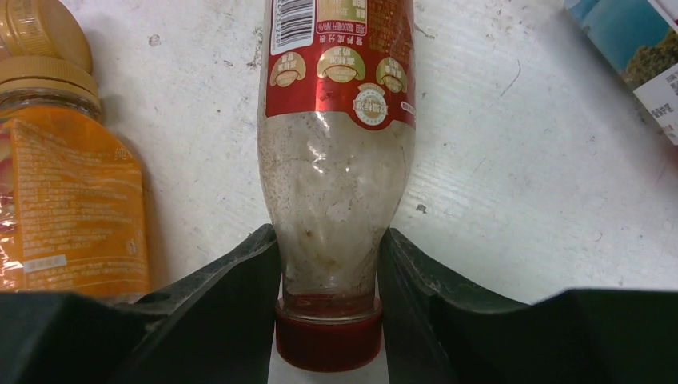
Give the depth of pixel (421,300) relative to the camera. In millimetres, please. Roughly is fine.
The camera is 72 millimetres from pixel (421,300).

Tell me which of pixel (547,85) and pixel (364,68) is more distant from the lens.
It's pixel (547,85).

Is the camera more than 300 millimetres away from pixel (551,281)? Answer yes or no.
no

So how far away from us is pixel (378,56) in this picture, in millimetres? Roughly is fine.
116 millimetres, roughly.

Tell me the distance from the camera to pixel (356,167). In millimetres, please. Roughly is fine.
The camera is 114 millimetres from pixel (356,167).

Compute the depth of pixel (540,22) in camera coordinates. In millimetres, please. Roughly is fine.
That's 152 millimetres.

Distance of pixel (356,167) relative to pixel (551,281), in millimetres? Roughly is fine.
Close to 94 millimetres.

